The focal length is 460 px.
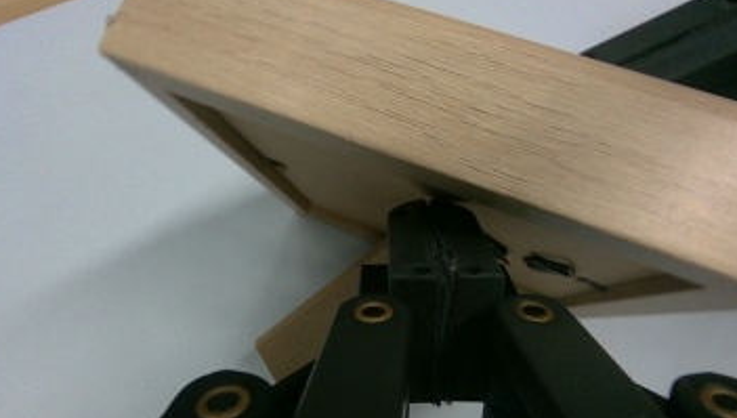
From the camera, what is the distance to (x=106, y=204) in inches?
7.96

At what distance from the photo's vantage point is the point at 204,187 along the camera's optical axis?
209 mm

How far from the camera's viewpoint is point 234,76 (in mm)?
91

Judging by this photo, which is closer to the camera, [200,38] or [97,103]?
[200,38]

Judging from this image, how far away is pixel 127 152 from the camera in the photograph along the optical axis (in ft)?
0.724

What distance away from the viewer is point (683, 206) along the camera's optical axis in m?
0.075

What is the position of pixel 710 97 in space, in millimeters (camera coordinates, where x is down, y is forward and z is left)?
(-19, 78, -60)

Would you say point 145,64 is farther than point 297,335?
No

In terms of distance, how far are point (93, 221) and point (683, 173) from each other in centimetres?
21.0

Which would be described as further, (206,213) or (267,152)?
(206,213)

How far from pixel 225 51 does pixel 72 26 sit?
251 millimetres

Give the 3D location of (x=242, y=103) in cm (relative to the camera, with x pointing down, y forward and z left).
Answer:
(-2.1, 9.1, 2.5)

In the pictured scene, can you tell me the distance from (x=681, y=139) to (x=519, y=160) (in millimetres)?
32

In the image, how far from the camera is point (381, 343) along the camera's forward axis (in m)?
0.063

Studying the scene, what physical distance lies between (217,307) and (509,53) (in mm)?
144

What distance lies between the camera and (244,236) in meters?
0.194

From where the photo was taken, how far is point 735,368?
163 mm

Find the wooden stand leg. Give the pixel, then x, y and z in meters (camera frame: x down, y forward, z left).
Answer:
[301,337], at (0.042, 0.150, 0.022)
